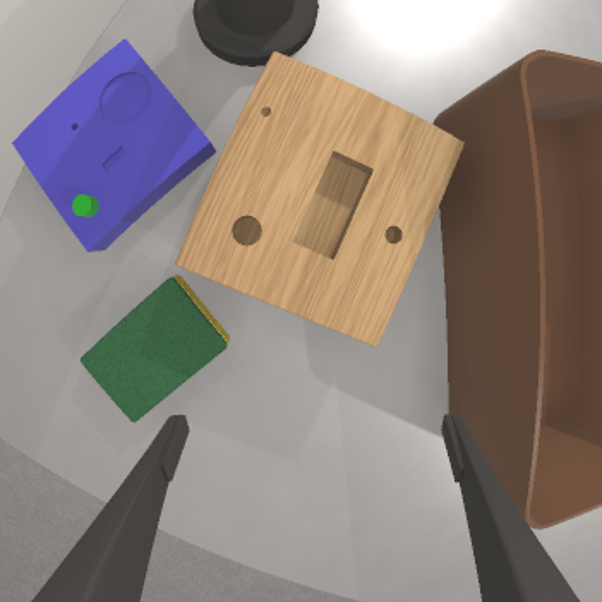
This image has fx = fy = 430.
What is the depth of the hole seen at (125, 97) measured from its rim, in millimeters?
4 mm
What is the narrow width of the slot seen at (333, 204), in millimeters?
25 mm
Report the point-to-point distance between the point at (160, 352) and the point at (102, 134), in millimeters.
151 mm
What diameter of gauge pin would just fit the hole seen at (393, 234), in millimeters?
10 mm
